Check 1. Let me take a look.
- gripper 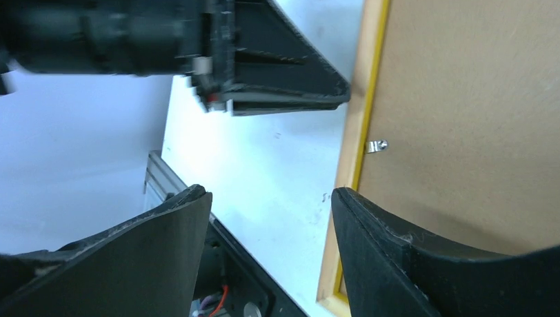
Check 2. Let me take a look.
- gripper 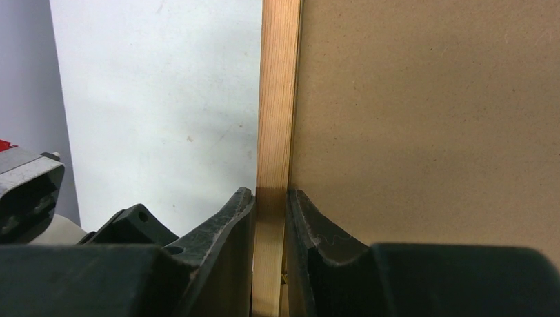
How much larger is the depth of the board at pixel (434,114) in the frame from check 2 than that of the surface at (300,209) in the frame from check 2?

I'd say 2.7 centimetres.

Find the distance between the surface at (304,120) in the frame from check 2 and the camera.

I'd estimate 13.8 centimetres.

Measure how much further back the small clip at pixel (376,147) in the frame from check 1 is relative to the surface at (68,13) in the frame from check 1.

6.0 centimetres, approximately.

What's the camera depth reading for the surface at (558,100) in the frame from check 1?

I'd say 14.9 centimetres.

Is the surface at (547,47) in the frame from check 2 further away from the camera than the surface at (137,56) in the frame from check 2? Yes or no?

No.

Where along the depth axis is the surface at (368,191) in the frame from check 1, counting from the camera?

22.9 centimetres from the camera.

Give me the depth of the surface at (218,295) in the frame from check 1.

35.9 centimetres, roughly.

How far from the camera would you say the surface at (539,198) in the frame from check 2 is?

I'd estimate 14.7 centimetres.

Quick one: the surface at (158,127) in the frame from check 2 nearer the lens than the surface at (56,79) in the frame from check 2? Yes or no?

Yes.

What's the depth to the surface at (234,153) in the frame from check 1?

It's roughly 36.6 centimetres from the lens.

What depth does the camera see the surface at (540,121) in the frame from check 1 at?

15.4 centimetres or so.

